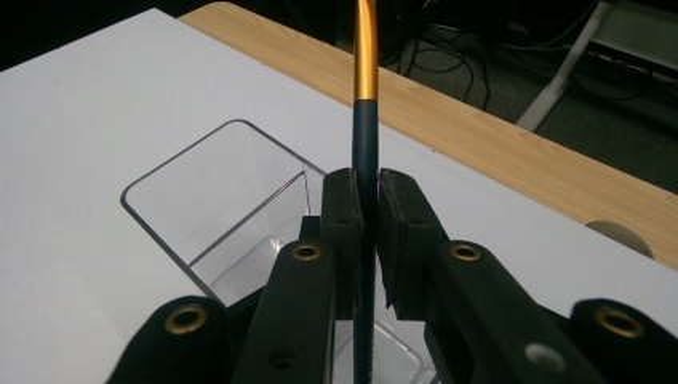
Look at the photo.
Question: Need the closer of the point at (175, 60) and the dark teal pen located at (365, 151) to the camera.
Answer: It looks like the dark teal pen located at (365, 151) is nearer.

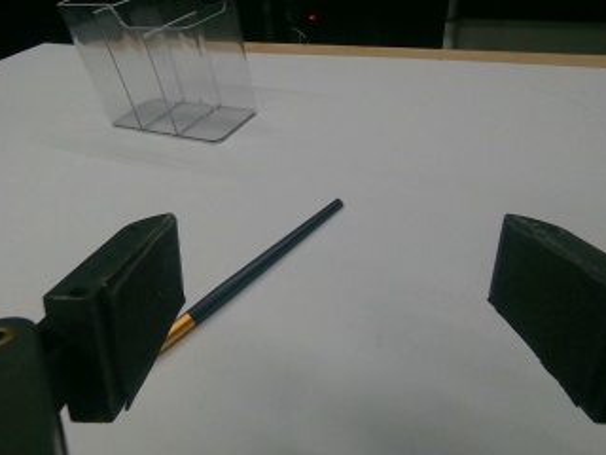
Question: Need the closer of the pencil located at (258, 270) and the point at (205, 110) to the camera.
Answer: It looks like the pencil located at (258, 270) is nearer.

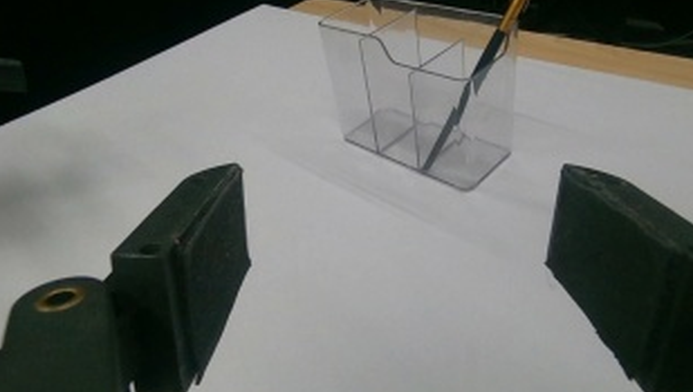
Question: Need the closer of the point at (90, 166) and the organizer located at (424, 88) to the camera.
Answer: It looks like the organizer located at (424, 88) is nearer.

